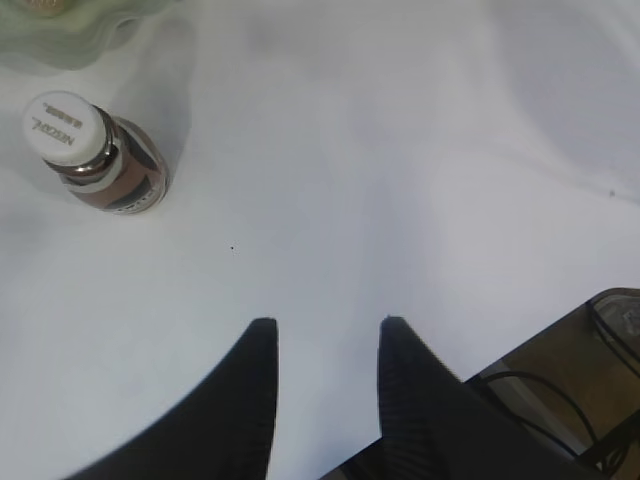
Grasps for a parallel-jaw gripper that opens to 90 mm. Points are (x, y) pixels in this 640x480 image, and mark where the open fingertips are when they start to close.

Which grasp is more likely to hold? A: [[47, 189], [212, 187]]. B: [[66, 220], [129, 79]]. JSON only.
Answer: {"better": "B", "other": "slips"}

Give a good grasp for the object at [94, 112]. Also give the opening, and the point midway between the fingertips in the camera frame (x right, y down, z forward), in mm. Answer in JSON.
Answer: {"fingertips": [[34, 196], [133, 93]], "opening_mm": 70, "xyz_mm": [-118, -40, 248]}

